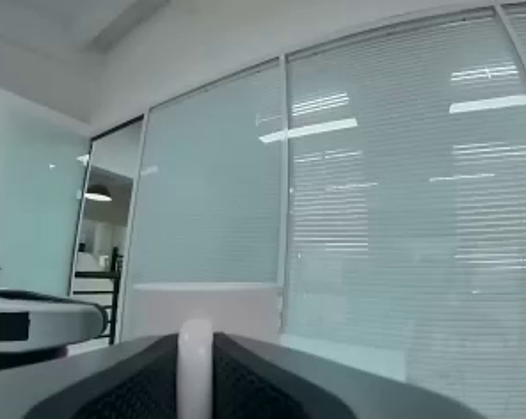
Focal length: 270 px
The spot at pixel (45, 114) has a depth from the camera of 6.4 ft.
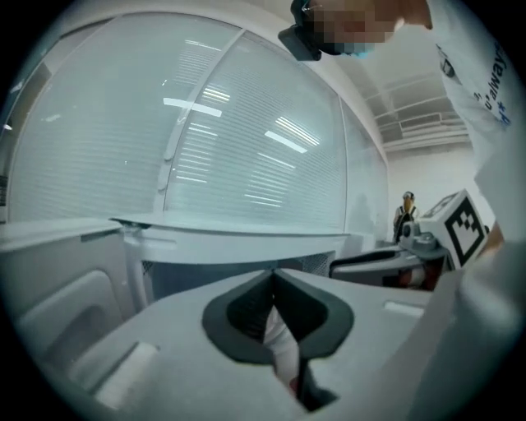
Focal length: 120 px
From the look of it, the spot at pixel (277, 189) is 1.9 ft from the camera.
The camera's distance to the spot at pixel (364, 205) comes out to 3.8 ft.
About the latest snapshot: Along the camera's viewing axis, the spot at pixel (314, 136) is 2.4 ft out.
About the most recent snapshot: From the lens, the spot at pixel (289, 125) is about 2.1 ft away.
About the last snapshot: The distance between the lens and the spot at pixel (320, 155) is 2.5 ft.
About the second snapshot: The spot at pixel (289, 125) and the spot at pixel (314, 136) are 0.8 ft apart.
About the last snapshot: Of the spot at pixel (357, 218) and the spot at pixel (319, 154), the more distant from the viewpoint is the spot at pixel (357, 218).
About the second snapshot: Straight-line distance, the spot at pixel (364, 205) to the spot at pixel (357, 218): 0.7 ft.
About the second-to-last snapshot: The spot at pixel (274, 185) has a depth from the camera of 4.3 ft.
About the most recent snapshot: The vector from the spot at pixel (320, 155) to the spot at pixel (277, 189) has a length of 1.5 ft.
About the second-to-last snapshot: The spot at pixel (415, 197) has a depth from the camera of 3.4 ft.
